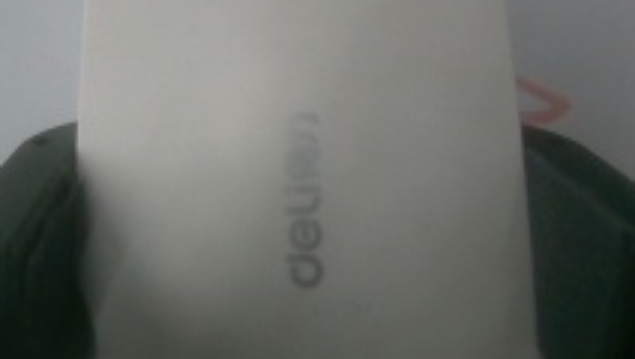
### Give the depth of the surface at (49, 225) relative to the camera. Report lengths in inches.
2.8 inches

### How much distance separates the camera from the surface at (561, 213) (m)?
0.084 metres

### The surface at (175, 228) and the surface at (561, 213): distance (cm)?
4.7 centimetres

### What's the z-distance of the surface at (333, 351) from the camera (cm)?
8.0 centimetres

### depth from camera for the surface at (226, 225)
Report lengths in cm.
8.1 centimetres

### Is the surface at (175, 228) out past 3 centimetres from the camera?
Yep

